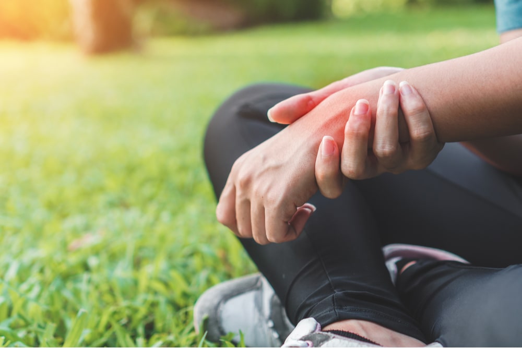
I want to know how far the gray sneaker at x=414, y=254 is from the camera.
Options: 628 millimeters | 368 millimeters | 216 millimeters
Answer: 628 millimeters
